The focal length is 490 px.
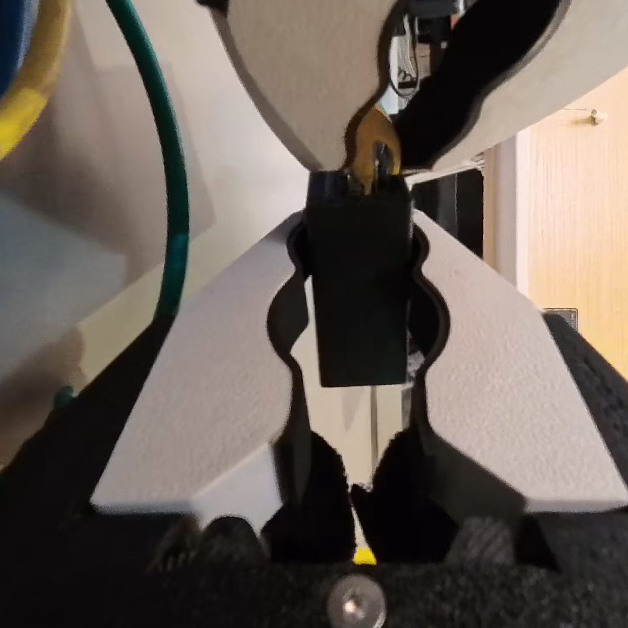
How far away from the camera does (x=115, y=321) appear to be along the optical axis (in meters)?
0.15

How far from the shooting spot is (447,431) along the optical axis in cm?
7.2

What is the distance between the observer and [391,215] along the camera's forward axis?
0.350 ft

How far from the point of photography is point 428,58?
494 millimetres

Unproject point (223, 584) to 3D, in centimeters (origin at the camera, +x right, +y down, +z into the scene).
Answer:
(-0.9, 2.7, 5.6)

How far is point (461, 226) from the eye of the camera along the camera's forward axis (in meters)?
0.57

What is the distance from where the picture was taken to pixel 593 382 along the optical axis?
7.6 cm

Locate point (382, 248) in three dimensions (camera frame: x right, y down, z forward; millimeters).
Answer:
(17, -16, 111)

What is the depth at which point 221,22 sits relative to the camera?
0.06m

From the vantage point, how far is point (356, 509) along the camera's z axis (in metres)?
0.10

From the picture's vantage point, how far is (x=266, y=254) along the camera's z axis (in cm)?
11.2
